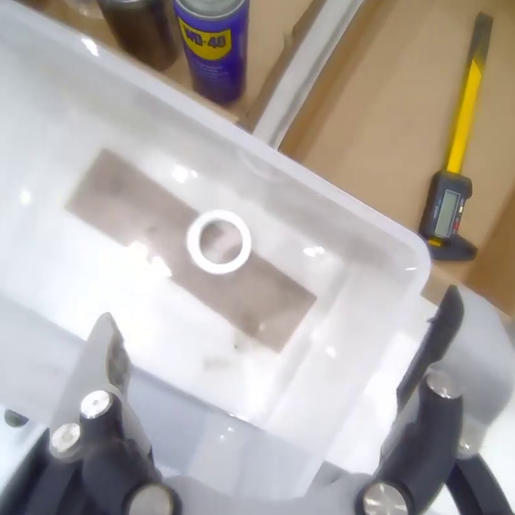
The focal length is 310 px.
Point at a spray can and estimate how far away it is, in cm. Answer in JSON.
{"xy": [211, 4], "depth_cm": 15.5}
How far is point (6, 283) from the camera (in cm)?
24.9
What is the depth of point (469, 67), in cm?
26.6
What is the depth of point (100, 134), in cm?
24.5
